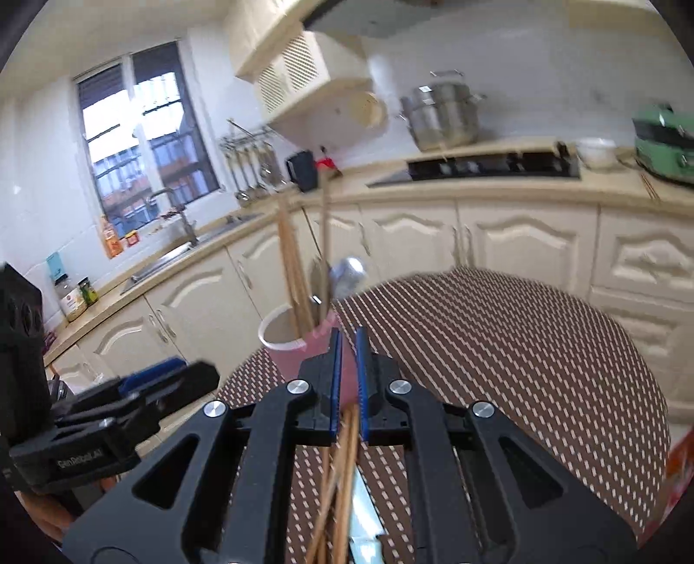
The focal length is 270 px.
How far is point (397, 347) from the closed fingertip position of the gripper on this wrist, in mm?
222

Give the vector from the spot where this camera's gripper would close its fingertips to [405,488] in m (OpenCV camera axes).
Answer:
(0.047, 0.149, 0.036)

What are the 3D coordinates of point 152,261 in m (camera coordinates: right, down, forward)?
(-1.158, -0.039, 1.278)

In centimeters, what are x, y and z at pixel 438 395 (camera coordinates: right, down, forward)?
(9.3, 13.1, 24.5)

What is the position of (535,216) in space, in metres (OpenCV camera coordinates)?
(0.453, -0.125, 0.526)

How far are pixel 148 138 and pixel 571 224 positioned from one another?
209.2 centimetres

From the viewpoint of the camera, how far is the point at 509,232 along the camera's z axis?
0.602 meters

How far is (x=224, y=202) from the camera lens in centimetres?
155.5

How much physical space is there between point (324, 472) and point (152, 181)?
5.791ft

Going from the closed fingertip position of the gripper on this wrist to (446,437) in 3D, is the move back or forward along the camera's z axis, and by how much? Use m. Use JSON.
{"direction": "back", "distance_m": 0.073}

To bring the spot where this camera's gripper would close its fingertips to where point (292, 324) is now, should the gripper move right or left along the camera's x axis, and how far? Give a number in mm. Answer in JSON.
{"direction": "left", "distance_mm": 62}

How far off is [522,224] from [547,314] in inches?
14.70

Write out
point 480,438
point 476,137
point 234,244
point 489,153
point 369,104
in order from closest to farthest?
point 480,438 < point 489,153 < point 476,137 < point 234,244 < point 369,104

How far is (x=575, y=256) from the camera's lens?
0.477m

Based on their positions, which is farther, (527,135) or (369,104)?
(369,104)

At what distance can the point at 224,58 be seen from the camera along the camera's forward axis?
50.85 inches

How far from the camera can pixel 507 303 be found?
0.331 meters

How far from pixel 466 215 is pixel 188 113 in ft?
5.906

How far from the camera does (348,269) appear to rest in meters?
0.259

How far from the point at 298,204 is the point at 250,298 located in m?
0.499

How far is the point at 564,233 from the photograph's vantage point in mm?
481

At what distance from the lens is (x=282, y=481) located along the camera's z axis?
4.4 cm

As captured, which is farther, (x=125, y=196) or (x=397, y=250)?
(x=125, y=196)

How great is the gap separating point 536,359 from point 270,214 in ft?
3.813

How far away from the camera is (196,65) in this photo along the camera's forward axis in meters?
1.193

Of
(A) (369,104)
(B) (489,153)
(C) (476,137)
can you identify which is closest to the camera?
(B) (489,153)

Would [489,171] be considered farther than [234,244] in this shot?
No
